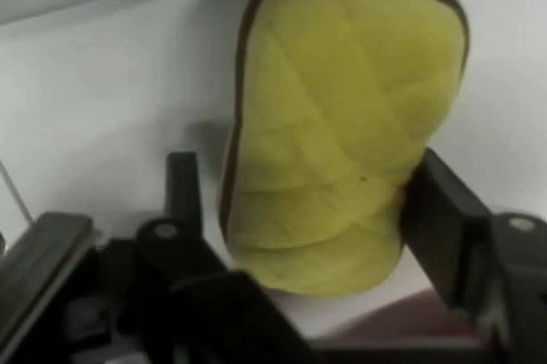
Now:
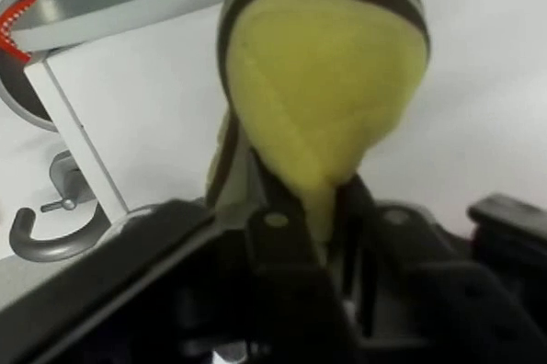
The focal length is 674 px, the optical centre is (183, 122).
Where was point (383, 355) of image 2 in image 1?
on the gripper
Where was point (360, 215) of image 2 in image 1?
on the gripper
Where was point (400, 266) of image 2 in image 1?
on the gripper
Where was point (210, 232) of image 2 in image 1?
on the gripper
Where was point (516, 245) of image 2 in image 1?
on the gripper
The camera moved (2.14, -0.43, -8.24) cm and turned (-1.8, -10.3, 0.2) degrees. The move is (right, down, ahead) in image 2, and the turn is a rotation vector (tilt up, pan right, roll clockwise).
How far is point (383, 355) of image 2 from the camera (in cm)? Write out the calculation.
In image 1: it moves with the camera, so can't triangulate
Depth ≈ 9.4 cm
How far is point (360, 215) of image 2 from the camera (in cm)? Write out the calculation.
In image 1: it moves with the camera, so can't triangulate
Depth ≈ 13.0 cm
